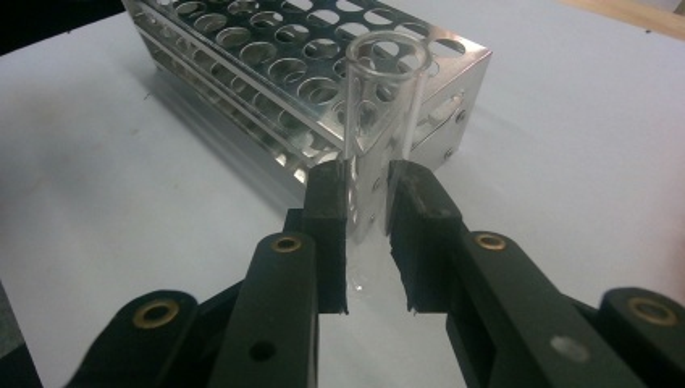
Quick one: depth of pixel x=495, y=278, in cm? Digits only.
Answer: 6.2
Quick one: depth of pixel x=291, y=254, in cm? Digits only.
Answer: 7.1
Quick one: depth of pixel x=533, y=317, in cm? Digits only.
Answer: 5.3
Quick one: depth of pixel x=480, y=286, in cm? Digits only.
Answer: 6.3
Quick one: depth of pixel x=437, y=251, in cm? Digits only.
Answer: 7.7
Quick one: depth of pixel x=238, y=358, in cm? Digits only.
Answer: 4.8
